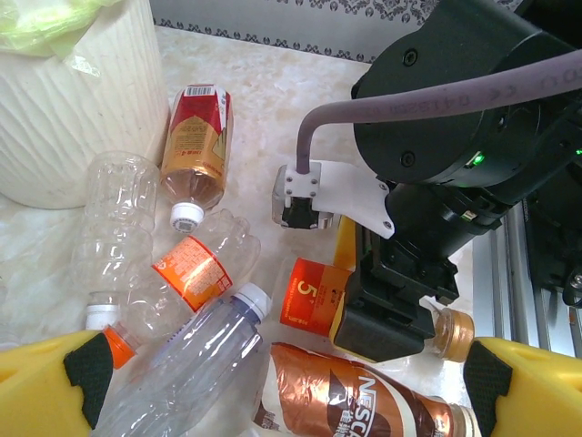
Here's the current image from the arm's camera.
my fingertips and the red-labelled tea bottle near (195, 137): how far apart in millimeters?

Roughly 312 mm.

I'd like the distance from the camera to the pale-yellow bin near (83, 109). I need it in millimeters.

Roughly 304 mm.

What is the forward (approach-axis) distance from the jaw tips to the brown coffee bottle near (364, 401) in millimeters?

Roughly 88 mm.

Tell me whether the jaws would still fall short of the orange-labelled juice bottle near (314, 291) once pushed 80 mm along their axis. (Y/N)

Y.

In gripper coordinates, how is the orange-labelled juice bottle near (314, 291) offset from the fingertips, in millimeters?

20 mm to the right, 96 mm down, 153 mm forward.

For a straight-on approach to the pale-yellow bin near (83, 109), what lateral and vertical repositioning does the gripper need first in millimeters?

176 mm to the left, 25 mm up.

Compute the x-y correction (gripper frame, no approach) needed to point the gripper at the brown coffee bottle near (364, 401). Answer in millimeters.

50 mm to the right, 134 mm down.

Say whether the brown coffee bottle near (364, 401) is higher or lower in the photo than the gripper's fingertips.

Lower.

